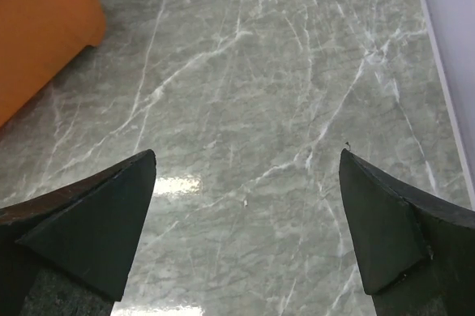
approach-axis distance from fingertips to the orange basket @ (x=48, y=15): 0.23 m
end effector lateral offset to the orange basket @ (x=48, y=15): Left: 0.22 m
